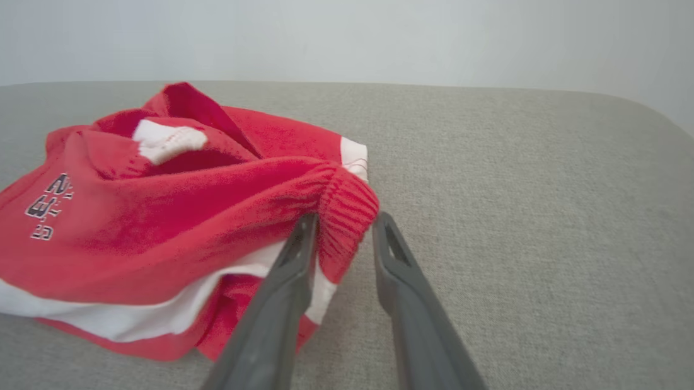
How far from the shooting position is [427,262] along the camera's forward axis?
0.17m

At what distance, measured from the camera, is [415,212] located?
0.663 feet

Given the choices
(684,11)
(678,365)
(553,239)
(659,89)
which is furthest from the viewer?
(659,89)

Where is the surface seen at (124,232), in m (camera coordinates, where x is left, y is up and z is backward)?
(0.097, -0.017, -0.135)

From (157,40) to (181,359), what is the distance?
0.66m

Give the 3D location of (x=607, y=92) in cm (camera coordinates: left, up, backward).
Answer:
(-44.1, 17.3, -50.2)

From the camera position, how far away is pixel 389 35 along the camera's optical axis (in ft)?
1.72

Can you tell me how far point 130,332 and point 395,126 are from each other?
0.802 feet

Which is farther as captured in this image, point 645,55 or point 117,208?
point 645,55

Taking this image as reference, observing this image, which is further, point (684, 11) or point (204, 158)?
point (684, 11)

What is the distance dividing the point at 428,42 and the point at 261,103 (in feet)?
1.06

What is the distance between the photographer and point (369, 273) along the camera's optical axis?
0.556 ft

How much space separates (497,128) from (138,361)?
0.31 metres

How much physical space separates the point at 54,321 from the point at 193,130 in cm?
13.1

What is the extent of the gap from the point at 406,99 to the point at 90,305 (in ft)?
1.04

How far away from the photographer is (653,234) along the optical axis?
0.18 metres

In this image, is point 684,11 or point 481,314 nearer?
point 481,314

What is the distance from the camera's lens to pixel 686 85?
468 millimetres

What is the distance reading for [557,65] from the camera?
497mm

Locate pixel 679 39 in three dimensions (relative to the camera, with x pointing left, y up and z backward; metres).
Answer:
(-0.506, 0.239, -0.436)

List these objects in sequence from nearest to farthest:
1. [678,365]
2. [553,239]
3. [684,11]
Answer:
[678,365] → [553,239] → [684,11]

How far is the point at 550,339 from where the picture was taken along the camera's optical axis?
0.455 ft

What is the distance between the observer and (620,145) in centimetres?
26.5
